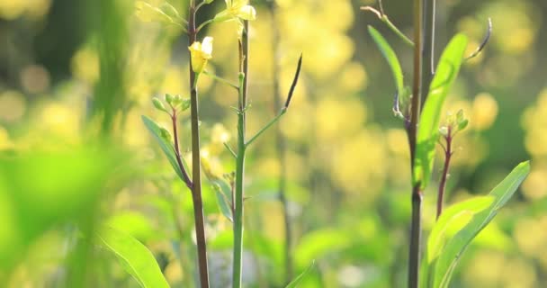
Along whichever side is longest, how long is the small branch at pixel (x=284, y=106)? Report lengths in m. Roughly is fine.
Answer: 0.04 m
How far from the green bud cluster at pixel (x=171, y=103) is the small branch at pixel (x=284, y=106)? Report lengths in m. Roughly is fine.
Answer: 0.05 m
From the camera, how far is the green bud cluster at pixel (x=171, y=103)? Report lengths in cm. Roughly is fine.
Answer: 53 cm
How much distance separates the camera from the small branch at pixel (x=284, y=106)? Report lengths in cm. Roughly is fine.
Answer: 52 cm
